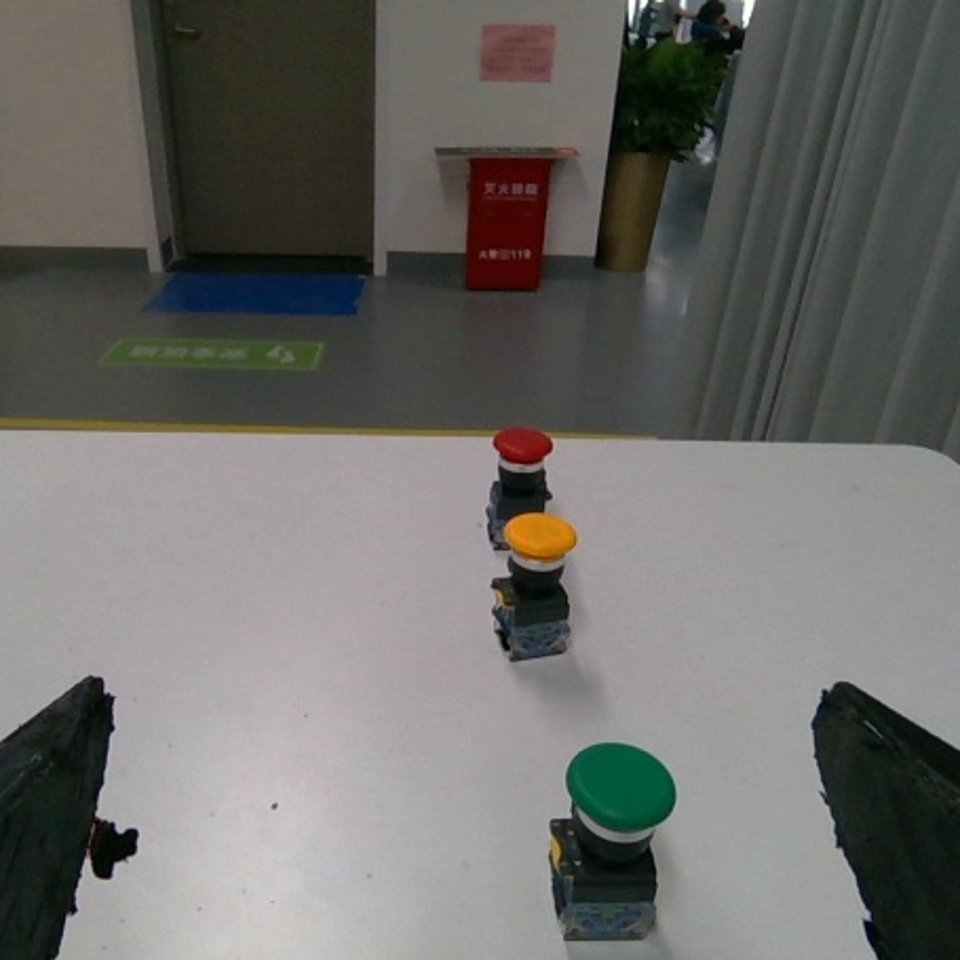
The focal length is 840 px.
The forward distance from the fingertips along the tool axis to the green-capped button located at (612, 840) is 11.8 centimetres.
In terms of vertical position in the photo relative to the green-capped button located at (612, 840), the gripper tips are further up.
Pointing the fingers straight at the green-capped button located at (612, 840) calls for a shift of 7.2 centimetres to the right and 17.0 centimetres down.
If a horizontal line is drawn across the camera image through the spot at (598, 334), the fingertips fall below it.
